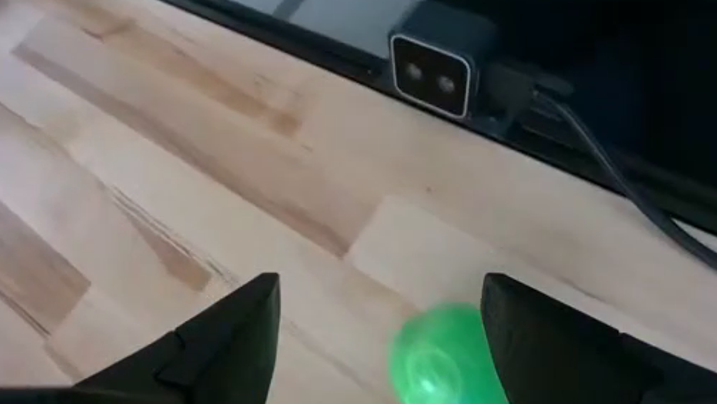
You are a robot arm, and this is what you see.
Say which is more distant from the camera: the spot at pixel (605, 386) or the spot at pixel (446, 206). The spot at pixel (446, 206)
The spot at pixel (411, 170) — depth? 236mm
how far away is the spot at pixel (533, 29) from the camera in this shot 255mm
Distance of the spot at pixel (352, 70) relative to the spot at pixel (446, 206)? 104mm
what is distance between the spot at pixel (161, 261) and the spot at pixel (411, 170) 143mm
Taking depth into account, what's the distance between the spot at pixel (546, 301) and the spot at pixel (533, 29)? 209mm
